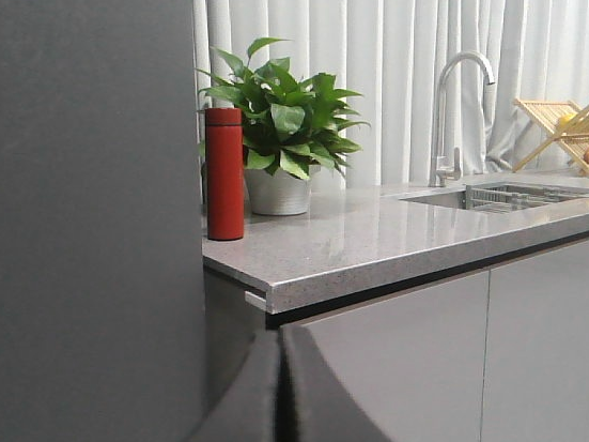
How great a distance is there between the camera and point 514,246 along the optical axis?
1.056 m

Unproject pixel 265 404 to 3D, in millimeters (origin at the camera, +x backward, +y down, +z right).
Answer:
(-82, 28, -4)

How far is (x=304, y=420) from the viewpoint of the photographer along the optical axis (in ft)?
0.255

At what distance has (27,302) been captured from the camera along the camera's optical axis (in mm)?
423

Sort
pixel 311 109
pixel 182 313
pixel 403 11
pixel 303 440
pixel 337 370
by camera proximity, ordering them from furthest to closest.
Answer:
pixel 403 11 > pixel 311 109 > pixel 337 370 > pixel 182 313 > pixel 303 440

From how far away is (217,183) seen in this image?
0.937 meters

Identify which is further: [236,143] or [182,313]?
[236,143]

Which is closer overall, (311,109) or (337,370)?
(337,370)

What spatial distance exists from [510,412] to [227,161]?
2.526 ft

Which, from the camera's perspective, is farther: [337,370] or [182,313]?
[337,370]

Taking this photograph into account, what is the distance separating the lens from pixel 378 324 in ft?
2.698

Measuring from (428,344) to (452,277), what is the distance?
0.417 ft

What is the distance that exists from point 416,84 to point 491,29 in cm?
55.5

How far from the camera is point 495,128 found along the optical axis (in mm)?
2402

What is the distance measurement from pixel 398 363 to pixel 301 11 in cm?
108.6

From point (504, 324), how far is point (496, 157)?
1.572 m

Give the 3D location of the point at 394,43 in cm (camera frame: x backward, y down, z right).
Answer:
(-178.3, -59.5, 33.6)

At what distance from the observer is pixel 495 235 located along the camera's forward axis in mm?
1023

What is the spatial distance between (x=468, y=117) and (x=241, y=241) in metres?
1.522

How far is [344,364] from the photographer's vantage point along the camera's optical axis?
78.6cm

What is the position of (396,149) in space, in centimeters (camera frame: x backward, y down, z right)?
(-187.6, -25.3, 35.8)

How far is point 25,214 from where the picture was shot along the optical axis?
16.11 inches

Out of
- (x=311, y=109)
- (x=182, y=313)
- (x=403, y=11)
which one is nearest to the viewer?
(x=182, y=313)
